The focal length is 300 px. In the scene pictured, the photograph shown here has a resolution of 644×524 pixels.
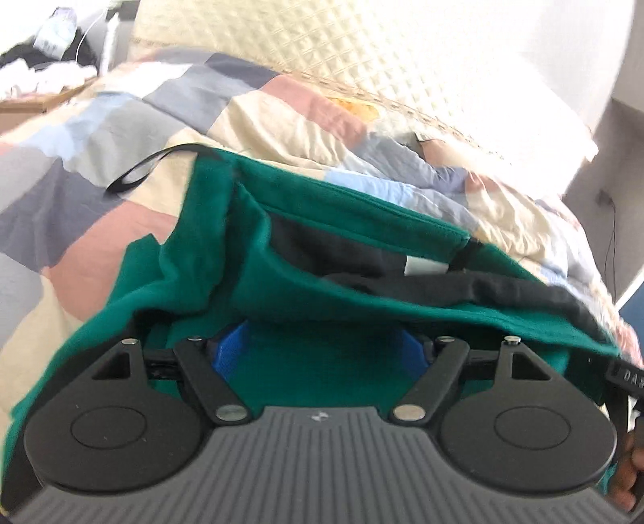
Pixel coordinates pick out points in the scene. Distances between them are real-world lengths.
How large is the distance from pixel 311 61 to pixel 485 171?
587mm

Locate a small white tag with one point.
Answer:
(422, 266)

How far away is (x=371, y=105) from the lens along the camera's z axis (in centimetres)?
81.1

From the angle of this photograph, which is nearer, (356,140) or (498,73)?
(356,140)

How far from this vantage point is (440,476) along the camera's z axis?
0.040m

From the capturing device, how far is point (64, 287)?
0.652 feet

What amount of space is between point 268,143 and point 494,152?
825 millimetres

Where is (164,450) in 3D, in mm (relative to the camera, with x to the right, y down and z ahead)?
(-31, 39, 44)

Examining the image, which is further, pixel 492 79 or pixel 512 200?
pixel 492 79

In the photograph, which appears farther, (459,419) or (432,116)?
(432,116)

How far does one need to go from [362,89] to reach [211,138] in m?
0.519

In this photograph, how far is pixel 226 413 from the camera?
0.195ft

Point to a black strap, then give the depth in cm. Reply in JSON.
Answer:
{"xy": [133, 177], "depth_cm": 35.3}

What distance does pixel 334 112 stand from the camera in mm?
571

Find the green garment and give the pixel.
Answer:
[281, 258]

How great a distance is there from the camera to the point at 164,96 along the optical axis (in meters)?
0.469

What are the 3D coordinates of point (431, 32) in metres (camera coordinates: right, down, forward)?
(0.321, -0.664, 0.688)

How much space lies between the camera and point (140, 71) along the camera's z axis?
498 millimetres

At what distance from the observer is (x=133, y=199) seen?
0.334 meters

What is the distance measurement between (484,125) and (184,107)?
90.3cm
